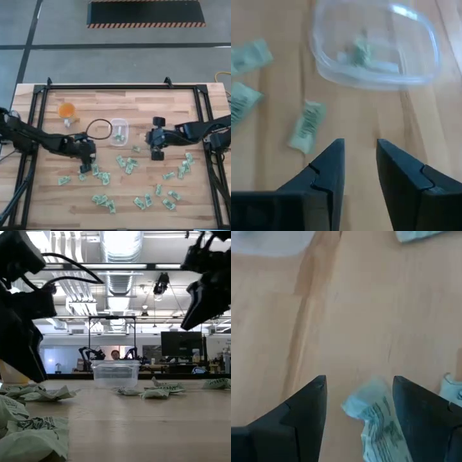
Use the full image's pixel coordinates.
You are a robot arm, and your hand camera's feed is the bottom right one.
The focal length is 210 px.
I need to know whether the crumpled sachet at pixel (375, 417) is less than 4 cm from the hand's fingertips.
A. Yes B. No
A. Yes
